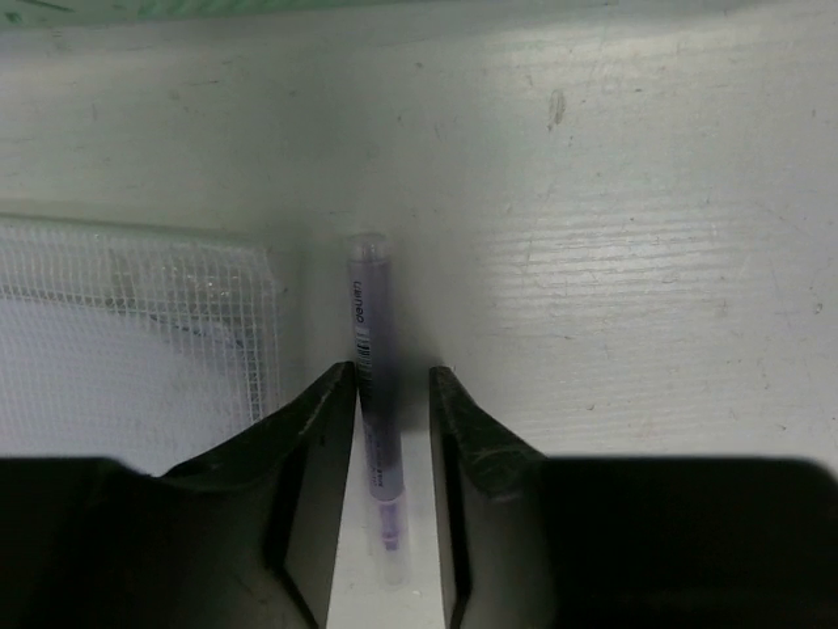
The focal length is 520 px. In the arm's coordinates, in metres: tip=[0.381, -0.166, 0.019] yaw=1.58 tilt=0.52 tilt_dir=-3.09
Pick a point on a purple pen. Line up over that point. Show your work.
Purple pen: pixel (367, 302)
Going straight down, the gripper lands at: (390, 377)
Gap right in the picture ≈ -0.006 m
Gap up in the picture ≈ 0.023 m
Picture right, in the arm's axes = (cos(yaw), sin(yaw)) = (cos(1.58), sin(1.58)) = (-0.009, 1.000)
Picture up, in the arm's axes = (-sin(yaw), cos(yaw)) = (-1.000, -0.009)
Move = gap right * picture right + gap up * picture up = -0.006 * (-0.009, 1.000) + 0.023 * (-1.000, -0.009) = (-0.023, -0.006) m
Target = tip + move = (0.381, -0.166) + (-0.023, -0.006) = (0.358, -0.172) m
Distance to move = sqrt((-0.023)^2 + (-0.006)^2) = 0.024 m
Already lined up (within 0.02 m)? 0.024 >= 0.02, so no
